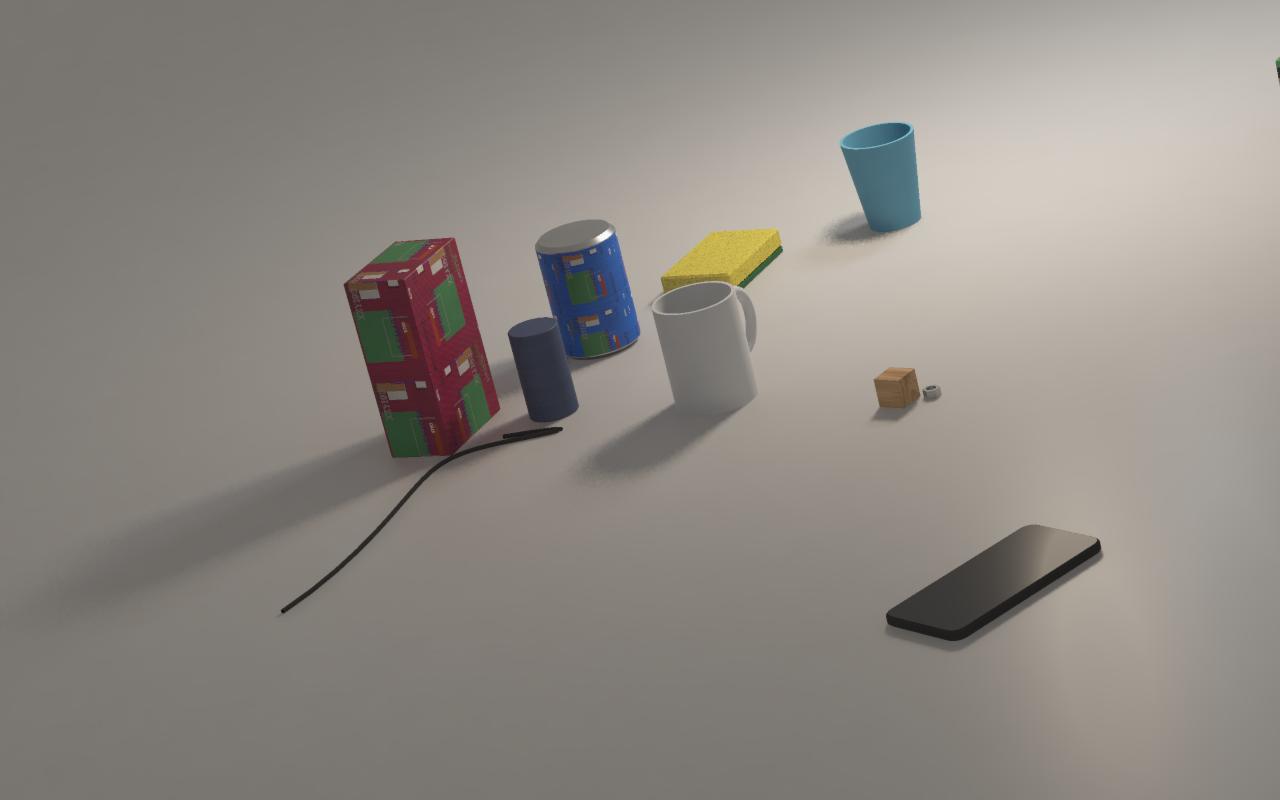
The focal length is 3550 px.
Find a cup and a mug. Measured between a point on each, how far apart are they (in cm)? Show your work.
Cup: at (884, 174), depth ≈ 330.0 cm
Mug: at (707, 346), depth ≈ 297.7 cm
Offset in the image plane ≈ 23.7 cm
Depth offset = 330.0 - 297.7 = 32.3 cm
Total distance = √(offset in the image plane² + depth offset²) = √(23.7² + 32.3²) = 40.1 cm
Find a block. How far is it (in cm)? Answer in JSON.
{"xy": [897, 387], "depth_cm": 290.9}
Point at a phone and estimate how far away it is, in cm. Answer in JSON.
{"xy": [993, 582], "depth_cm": 254.7}
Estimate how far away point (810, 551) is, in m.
2.692
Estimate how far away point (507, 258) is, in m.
3.521
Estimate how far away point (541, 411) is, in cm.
307.2
